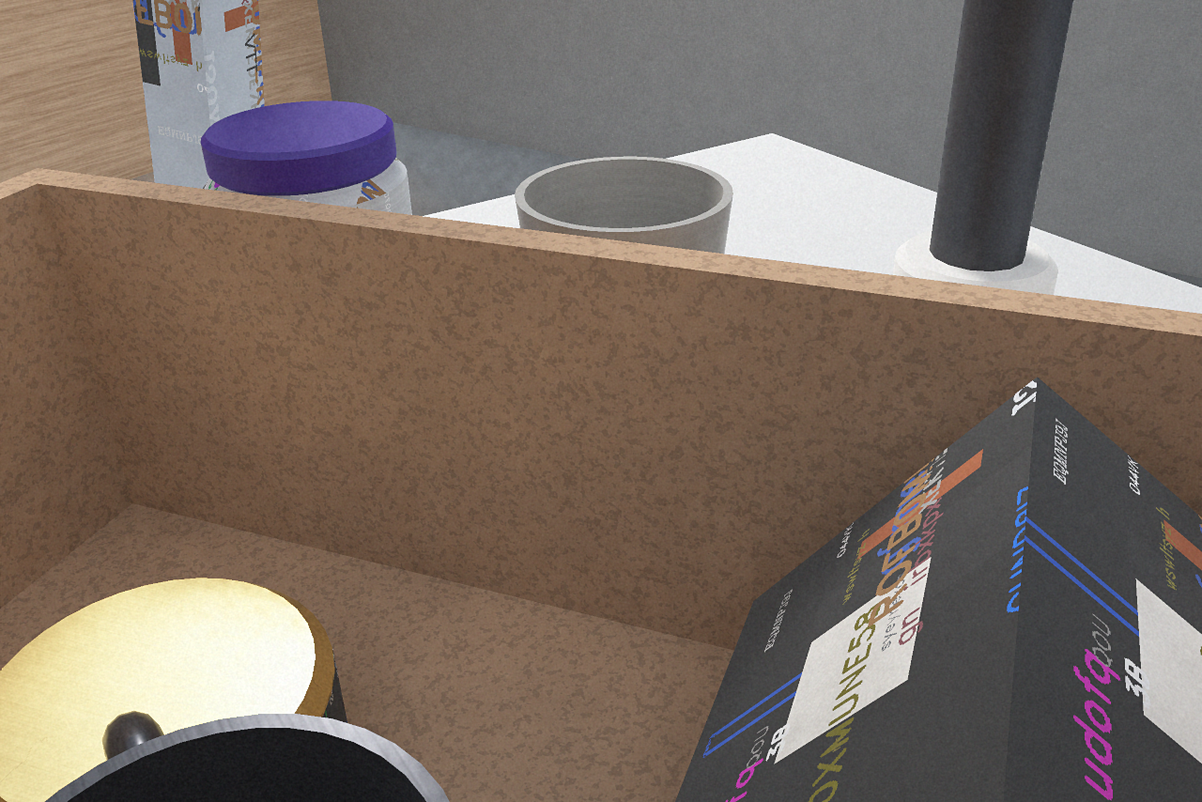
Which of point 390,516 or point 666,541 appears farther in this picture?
point 390,516

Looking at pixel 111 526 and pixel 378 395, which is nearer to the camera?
pixel 378 395

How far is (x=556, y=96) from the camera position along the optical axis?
3.499 meters

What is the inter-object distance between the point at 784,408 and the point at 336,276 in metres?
0.127

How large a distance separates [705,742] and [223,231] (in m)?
0.191

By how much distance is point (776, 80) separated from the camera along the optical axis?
120.11 inches

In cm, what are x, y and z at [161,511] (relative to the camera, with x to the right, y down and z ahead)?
(-15.3, 3.8, 37.8)

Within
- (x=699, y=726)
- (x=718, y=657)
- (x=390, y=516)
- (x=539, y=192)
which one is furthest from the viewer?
(x=539, y=192)

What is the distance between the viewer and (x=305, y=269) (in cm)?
30.2

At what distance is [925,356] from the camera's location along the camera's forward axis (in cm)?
24.8

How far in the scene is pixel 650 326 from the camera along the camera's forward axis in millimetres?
270

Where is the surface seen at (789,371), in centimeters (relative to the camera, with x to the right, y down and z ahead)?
(4.5, -0.7, 26.3)

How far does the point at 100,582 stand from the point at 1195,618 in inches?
12.06

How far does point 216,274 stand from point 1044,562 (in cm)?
24.0

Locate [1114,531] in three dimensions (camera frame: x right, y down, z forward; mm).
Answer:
(90, 23, 191)

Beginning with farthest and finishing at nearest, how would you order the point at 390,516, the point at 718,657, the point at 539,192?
the point at 539,192
the point at 390,516
the point at 718,657

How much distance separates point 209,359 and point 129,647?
0.097m

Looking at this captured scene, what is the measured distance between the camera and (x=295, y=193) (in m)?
0.367

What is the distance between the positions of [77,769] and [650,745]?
5.34 inches

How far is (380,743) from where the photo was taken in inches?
6.75

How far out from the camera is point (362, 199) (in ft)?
1.231

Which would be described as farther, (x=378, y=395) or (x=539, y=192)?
(x=539, y=192)

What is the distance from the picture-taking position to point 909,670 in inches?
6.81
